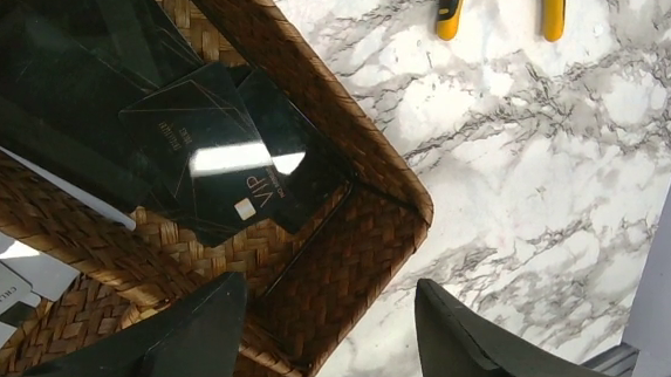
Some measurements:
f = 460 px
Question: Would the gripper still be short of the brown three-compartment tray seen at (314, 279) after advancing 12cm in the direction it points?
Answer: No.

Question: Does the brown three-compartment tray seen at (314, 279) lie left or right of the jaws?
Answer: It's left for the brown three-compartment tray seen at (314, 279).

